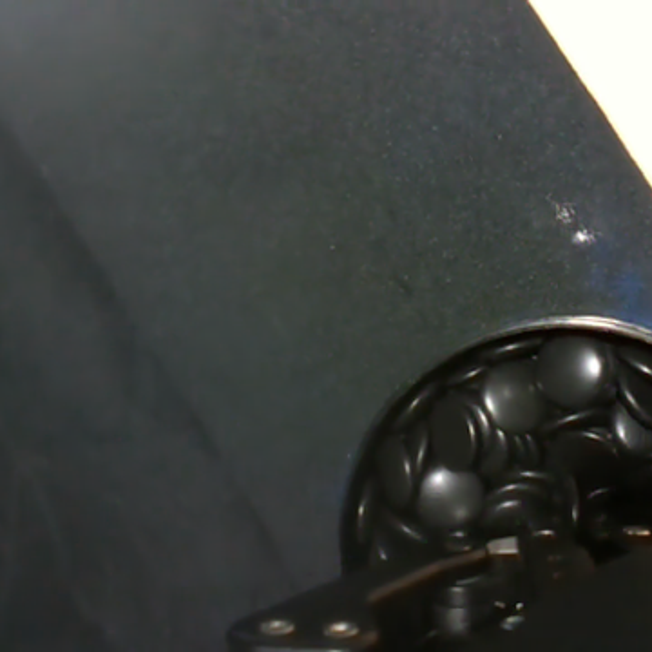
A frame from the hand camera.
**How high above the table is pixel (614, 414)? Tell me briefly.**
Measured up from the table, pixel (614, 414) is at 4.1 cm.

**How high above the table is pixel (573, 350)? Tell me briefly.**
Pixel (573, 350) is 4.2 cm above the table.

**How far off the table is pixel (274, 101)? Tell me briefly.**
Pixel (274, 101) is 0.0 cm above the table.

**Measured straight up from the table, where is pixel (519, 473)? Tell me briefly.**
Relative to the table, the height of pixel (519, 473) is 3.9 cm.

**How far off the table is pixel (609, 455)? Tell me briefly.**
Pixel (609, 455) is 4.1 cm above the table.

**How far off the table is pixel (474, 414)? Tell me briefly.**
Pixel (474, 414) is 4.0 cm above the table.

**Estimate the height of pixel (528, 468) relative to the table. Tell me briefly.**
Pixel (528, 468) is 3.9 cm above the table.

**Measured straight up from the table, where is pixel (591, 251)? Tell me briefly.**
Relative to the table, the height of pixel (591, 251) is 0.0 cm.

